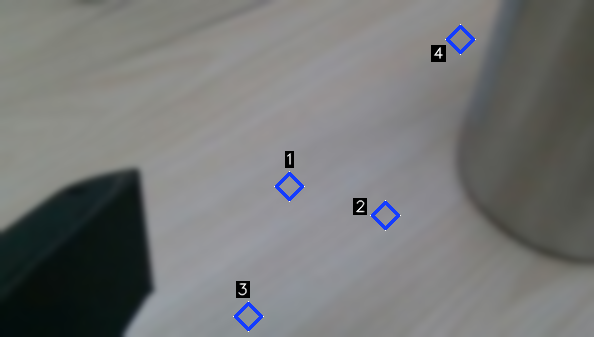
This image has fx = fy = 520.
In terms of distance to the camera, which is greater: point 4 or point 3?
point 4
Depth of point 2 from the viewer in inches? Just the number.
7.6
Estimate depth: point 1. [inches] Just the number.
8.1
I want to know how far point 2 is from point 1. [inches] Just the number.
1.5
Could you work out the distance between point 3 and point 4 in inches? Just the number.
6.8
